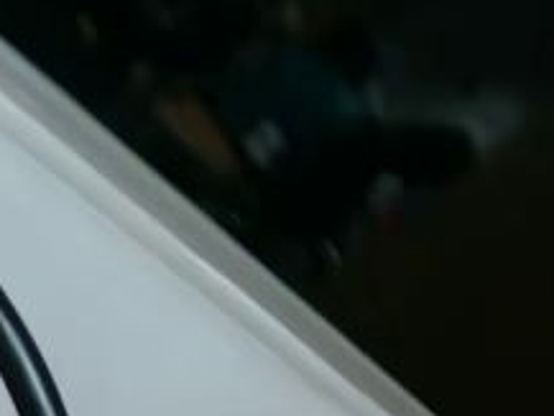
how far away is point (14, 59) from the camera in this shot
Give it in inches. -> 17.5 in, roughly.
which is nearer, point (389, 386) or point (225, 248) -> Point (225, 248) sits closer.
i need the depth for point (496, 325)
Give it in inches. -> Approximately 50.6 in.
Need depth of point (527, 128) from the camera. Give it in inches. -> Somewhere near 45.5 in.
how far is it point (496, 325) to point (389, 386)
Give it in inches. -> Looks like 26.1 in.
Which object, point (80, 343) or point (430, 297), has more distance to the camera? -> I'd go with point (430, 297).
Taking depth into account, what's the distance between point (225, 248) and point (14, 59)? Give it in inches. -> The distance is about 7.1 in.
Between point (430, 297) and point (80, 343), how far is it? Give it in inches. -> Just about 31.5 in.
